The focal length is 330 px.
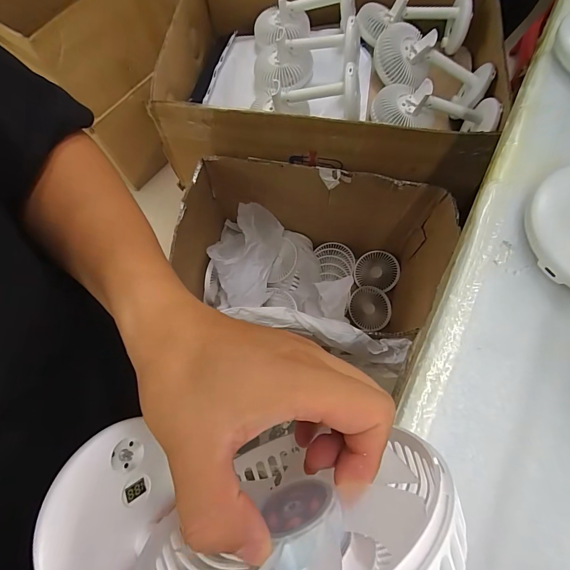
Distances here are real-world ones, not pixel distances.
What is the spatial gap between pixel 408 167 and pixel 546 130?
1.361 ft

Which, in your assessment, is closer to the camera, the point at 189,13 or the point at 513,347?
the point at 513,347

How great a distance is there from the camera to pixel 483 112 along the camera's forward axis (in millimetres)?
675

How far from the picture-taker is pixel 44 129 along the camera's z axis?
222mm

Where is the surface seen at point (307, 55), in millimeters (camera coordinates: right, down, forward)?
(49, -495, 719)

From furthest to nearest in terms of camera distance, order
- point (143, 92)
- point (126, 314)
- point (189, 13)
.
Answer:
point (143, 92), point (189, 13), point (126, 314)

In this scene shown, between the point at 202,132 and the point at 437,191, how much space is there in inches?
19.41

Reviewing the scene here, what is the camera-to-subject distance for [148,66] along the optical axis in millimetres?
899

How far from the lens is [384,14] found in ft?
2.536

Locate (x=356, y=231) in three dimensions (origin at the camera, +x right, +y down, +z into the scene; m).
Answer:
(0.194, -0.146, 0.907)

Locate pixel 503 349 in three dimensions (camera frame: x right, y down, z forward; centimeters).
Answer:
(15.1, 4.5, 23.0)

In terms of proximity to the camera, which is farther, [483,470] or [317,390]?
[483,470]

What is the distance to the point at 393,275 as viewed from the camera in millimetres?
1003

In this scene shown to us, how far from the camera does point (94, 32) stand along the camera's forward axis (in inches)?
33.06

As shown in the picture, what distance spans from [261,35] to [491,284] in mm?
870

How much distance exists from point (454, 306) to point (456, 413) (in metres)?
0.074

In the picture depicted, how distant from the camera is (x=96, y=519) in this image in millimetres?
203

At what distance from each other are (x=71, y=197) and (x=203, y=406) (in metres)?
0.168

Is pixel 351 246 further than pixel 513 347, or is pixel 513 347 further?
pixel 351 246

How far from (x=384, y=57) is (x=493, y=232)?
2.077 ft

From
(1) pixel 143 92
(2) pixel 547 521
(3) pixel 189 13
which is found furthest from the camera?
(1) pixel 143 92

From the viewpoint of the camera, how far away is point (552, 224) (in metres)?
0.246

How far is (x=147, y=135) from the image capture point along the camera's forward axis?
3.599ft
